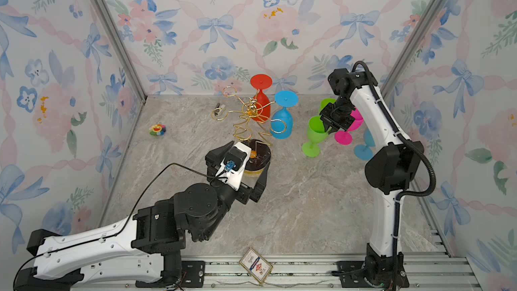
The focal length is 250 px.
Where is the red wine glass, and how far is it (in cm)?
(260, 82), 86.0 cm
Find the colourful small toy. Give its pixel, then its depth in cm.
(157, 130), 108.9 cm
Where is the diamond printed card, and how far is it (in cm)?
(251, 260), 76.5 cm
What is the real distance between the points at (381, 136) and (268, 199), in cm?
47.1
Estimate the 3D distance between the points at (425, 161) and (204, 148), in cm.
77.0
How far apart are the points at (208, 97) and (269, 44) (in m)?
0.39
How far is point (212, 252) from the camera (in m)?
0.80
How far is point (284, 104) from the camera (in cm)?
80.6
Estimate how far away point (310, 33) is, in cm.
101.6
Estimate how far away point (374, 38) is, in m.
1.03
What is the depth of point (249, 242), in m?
0.82
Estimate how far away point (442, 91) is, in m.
0.89
